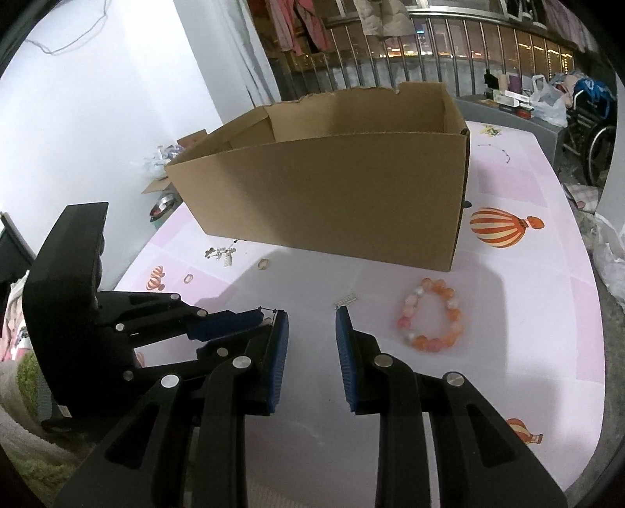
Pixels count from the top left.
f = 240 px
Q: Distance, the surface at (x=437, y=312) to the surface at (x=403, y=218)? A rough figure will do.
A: That's roughly 7 cm.
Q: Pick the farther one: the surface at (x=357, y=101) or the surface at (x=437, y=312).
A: The surface at (x=357, y=101).
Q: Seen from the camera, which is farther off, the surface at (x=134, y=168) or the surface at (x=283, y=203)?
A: The surface at (x=134, y=168), it's more distant.
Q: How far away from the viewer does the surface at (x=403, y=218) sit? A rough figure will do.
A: The camera is 15 cm from the surface at (x=403, y=218).
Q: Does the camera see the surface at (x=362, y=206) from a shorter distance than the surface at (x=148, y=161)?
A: Yes.
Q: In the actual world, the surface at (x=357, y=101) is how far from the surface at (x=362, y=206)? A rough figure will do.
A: Around 22 cm, point to point.
